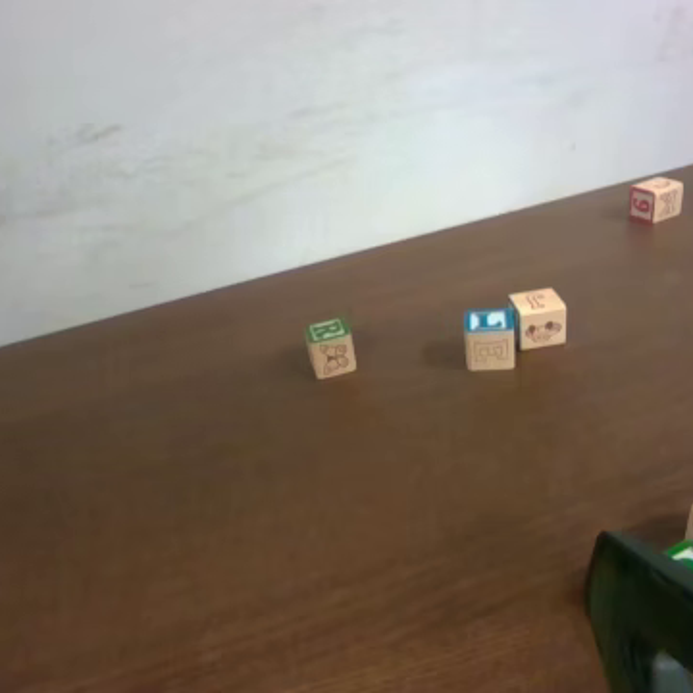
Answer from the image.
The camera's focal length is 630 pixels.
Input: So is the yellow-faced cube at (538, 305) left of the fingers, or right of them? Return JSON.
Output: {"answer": "right"}
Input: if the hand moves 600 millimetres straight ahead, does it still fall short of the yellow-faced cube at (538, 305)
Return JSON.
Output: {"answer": false}
